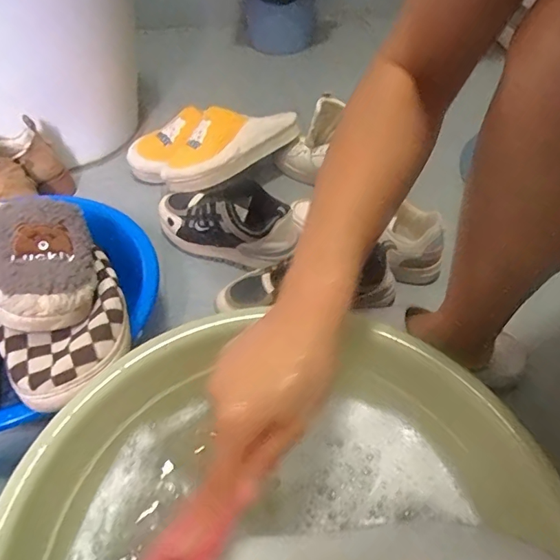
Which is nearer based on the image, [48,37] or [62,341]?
[62,341]

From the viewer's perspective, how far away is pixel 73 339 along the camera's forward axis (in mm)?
457

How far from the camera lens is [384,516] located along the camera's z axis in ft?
1.299

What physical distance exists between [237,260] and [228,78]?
719 mm

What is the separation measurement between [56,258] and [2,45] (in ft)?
2.549

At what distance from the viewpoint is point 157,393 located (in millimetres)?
437

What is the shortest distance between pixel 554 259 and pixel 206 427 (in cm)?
34.8

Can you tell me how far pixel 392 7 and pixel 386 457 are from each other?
1262 millimetres

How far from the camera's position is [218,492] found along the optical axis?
0.945 feet

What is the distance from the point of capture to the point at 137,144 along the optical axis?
0.835 meters

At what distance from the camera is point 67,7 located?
1.098m

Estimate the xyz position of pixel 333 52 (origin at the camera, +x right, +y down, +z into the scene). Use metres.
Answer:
(0.144, -0.613, 1.272)

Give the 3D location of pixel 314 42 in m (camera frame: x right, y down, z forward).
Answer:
(0.092, -0.626, 1.243)

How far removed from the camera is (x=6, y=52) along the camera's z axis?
3.320 ft

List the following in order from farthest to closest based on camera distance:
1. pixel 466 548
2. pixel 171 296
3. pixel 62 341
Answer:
1. pixel 171 296
2. pixel 62 341
3. pixel 466 548

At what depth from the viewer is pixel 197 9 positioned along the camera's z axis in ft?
4.078

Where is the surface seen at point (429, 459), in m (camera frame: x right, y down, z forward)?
(0.136, 0.164, 0.429)

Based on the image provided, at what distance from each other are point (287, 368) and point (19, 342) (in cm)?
31.7

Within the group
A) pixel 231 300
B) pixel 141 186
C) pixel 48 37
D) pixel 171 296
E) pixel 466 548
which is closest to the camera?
pixel 466 548

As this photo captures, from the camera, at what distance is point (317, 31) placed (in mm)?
1237

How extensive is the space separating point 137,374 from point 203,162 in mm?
417

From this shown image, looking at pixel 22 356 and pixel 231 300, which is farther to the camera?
pixel 231 300
